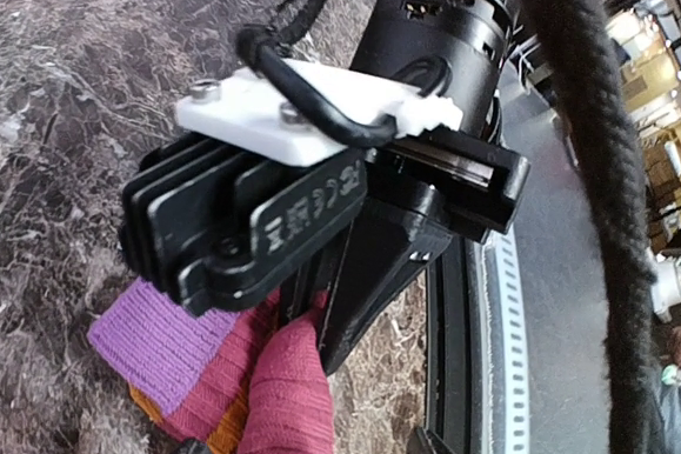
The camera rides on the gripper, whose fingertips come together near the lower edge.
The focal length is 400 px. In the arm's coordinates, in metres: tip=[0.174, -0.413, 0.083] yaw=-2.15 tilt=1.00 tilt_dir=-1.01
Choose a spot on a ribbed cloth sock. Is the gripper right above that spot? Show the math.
Ribbed cloth sock: pixel (285, 451)
Spot straight below the gripper: (260, 446)
Gap right in the picture ≈ 0.006 m
Gap up in the picture ≈ -0.002 m
Picture right, in the arm's axes = (cos(yaw), sin(yaw)) = (cos(-2.15), sin(-2.15)) = (-0.547, -0.837)
Picture up, in the arm's axes = (-sin(yaw), cos(yaw)) = (0.837, -0.547)
Move = gap right × picture right + gap up × picture up = 0.006 × (-0.547, -0.837) + (-0.002) × (0.837, -0.547) = (-0.005, -0.004) m
Goal = tip + move = (0.174, -0.413) + (-0.005, -0.004) = (0.169, -0.417) m
Length of the move = √((-0.005)² + (-0.004)²) = 0.006 m
Lined up (within 0.02 m)? 0.006 < 0.02, so yes
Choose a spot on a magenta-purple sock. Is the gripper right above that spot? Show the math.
Magenta-purple sock: pixel (158, 345)
Spot straight below the gripper: (260, 446)
Gap right in the picture ≈ -0.027 m
Gap up in the picture ≈ 0.032 m
Picture right, in the arm's axes = (cos(yaw), sin(yaw)) = (cos(-2.15), sin(-2.15)) = (-0.547, -0.837)
Picture up, in the arm's axes = (-sin(yaw), cos(yaw)) = (0.837, -0.547)
Move = gap right × picture right + gap up × picture up = -0.027 × (-0.547, -0.837) + 0.032 × (0.837, -0.547) = (0.042, 0.005) m
Goal = tip + move = (0.174, -0.413) + (0.042, 0.005) = (0.216, -0.408) m
Length of the move = √(0.042² + 0.005²) = 0.042 m
Lined up (within 0.02 m)? 0.042 ≥ 0.02, so no
